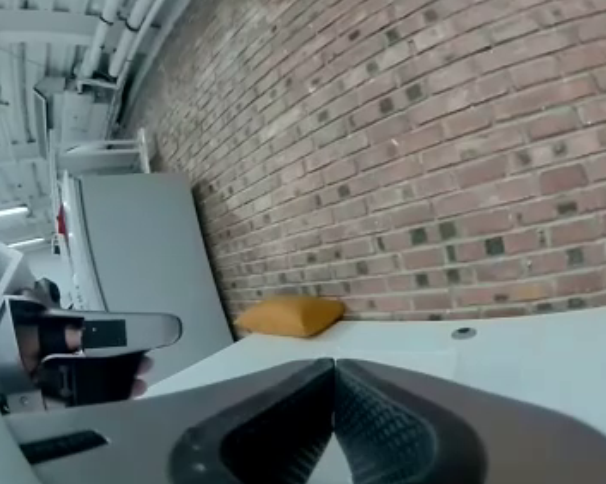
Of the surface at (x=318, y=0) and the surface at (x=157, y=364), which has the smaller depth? surface at (x=318, y=0)
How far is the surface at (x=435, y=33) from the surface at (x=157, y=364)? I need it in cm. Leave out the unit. 144
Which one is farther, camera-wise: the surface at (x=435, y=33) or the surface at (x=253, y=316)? surface at (x=253, y=316)
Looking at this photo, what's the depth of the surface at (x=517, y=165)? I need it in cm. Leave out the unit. 43
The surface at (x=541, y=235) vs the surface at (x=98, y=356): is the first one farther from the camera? Yep.
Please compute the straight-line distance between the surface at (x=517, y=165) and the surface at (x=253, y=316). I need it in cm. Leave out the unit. 88
